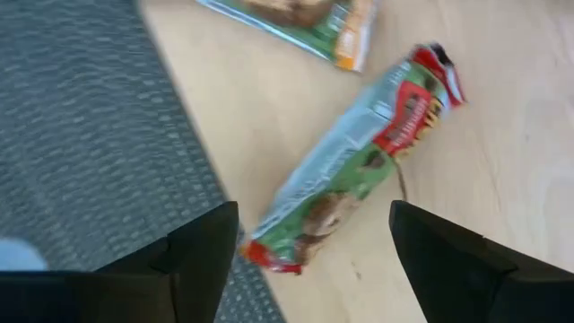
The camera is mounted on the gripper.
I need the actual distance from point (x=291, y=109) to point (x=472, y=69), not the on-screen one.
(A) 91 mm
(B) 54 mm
A
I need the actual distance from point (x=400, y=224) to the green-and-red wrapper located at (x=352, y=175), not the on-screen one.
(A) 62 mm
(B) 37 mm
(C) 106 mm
B
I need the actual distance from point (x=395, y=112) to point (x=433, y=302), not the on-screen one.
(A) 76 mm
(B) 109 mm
A
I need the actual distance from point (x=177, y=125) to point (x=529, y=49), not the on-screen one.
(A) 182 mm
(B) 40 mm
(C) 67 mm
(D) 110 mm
A
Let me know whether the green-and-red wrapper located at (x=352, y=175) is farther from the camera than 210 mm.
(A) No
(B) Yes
A
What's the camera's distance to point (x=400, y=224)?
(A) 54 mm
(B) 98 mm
B
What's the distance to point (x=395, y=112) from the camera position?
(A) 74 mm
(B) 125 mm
B
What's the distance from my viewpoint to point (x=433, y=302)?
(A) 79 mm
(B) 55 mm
A
